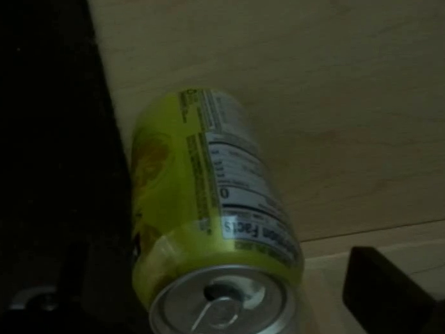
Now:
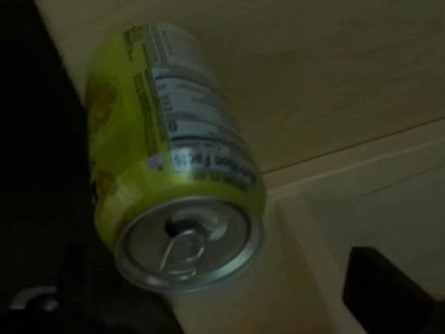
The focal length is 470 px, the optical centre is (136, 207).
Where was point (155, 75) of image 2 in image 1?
[208, 139]
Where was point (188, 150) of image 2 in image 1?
[237, 219]
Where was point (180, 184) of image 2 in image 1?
[226, 251]
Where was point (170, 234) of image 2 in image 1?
[207, 298]
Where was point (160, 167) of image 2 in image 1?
[209, 232]
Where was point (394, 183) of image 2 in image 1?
[417, 274]
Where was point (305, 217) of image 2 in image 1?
[325, 294]
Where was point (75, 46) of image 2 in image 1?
[128, 98]
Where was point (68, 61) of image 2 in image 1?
[118, 111]
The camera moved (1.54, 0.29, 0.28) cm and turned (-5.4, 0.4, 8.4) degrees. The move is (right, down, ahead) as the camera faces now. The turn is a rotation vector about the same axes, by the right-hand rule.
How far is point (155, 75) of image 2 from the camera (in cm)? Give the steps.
In image 1: (208, 139)
Lens distortion: small
Corrected for the turn = (208, 139) rotated by (5.4, -0.4, -8.4) degrees = (192, 83)
Parallax in x = 192 - 155 = 37 px
Pixels from centre = 192 - 136 = 56 px
Depth = (focal length × move right - pixels from centre × move ahead) / parallax = (470 × 1.54 - 56 × 0.28) / 37 = (723.8 - 15.68) / 37 = 708.12 / 37 = 19.1 cm
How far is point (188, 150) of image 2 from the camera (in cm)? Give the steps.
In image 1: (237, 219)
Lens distortion: small
Corrected for the turn = (237, 219) rotated by (5.4, -0.4, -8.4) degrees = (231, 160)
Parallax in x = 231 - 188 = 43 px
Pixels from centre = 231 - 136 = 95 px
Depth = (focal length × move right - pixels from centre × move ahead) / parallax = (470 × 1.54 - 95 × 0.28) / 43 = (723.8 - 26.6) / 43 = 697.2 / 43 = 16.2 cm
